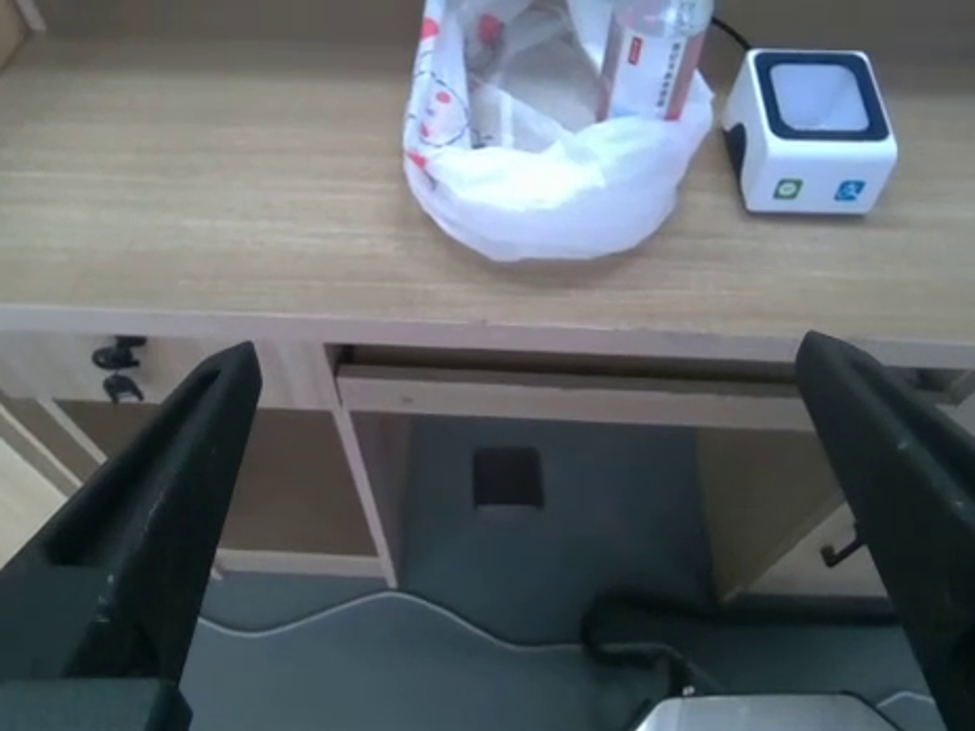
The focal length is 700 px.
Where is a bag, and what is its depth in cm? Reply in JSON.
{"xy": [547, 185], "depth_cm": 43.5}
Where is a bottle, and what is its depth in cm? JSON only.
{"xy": [644, 82], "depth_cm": 41.4}
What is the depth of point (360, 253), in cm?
49.2
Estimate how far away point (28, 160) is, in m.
0.543
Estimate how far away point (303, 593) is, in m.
1.086
